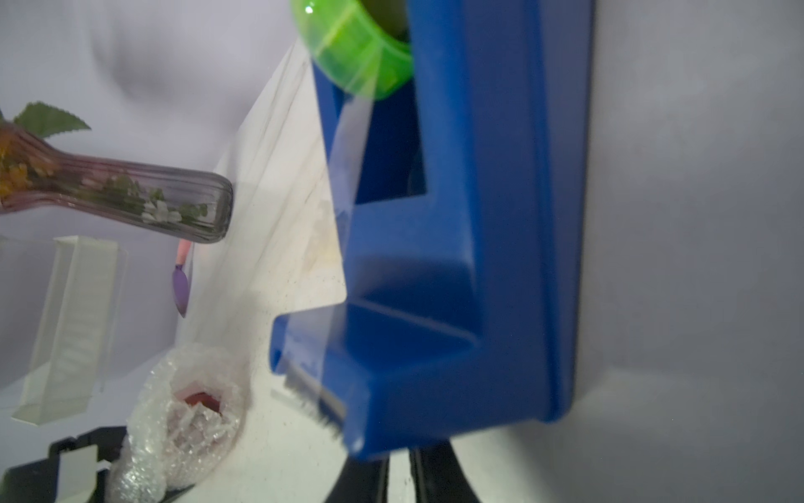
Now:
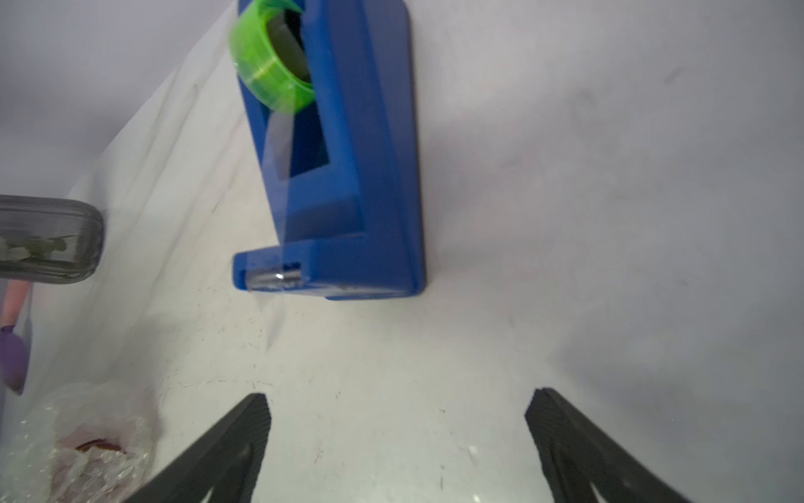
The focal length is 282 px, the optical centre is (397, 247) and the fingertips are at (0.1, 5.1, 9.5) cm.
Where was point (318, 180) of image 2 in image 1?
[404, 218]
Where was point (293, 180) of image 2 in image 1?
[363, 208]
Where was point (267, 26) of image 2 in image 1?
out of view
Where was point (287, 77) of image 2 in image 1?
[372, 36]
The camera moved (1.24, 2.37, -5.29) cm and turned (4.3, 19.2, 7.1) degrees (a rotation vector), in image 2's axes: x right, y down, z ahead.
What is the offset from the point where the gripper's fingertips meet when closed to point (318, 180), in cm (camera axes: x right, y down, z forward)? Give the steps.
In image 1: (404, 218)
Lens distortion: small
Corrected for the turn = (404, 218) rotated by (-4.3, -19.2, -7.1) degrees = (304, 244)
Parallax in y = 244 - 180 = 64 px
Pixels from centre = 244 - 247 = -3 px
Depth = (focal length · move down - pixels from centre · move ahead) / parallax = (282 · 2.37 - (-3) · (-5.29)) / 64 = (668.34 - 15.87) / 64 = 652.47 / 64 = 10.2 cm
Right of the camera ≈ -2.9 cm
Down from the camera ≈ -2.2 cm
Offset = (right, down, depth) - fingertips = (-2.9, -2.2, 10.2) - (0.1, 5.1, 9.5) = (-3.0, -7.3, 0.7) cm
Between the fingers? no
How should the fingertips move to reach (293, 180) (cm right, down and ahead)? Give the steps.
In image 1: (363, 208)
Lens distortion: small
Corrected for the turn = (363, 208) rotated by (-4.3, -19.2, -7.1) degrees = (256, 238)
Parallax in y = 238 - 180 = 58 px
Pixels from centre = 238 - 247 = -9 px
Depth = (focal length · move down - pixels from centre · move ahead) / parallax = (282 · 2.37 - (-9) · (-5.29)) / 58 = (668.34 - 47.61) / 58 = 620.73 / 58 = 10.7 cm
Right of the camera = (x - centre x) · depth / focal length = (293 - 397) · 10.7 / 282 = -3.9 cm
Down from the camera = (y - centre y) · depth / focal length = (180 - 247) · 10.7 / 282 = -2.5 cm
Offset = (right, down, depth) - fingertips = (-3.9, -2.5, 10.7) - (0.1, 5.1, 9.5) = (-4.0, -7.6, 1.2) cm
Between the fingers? no
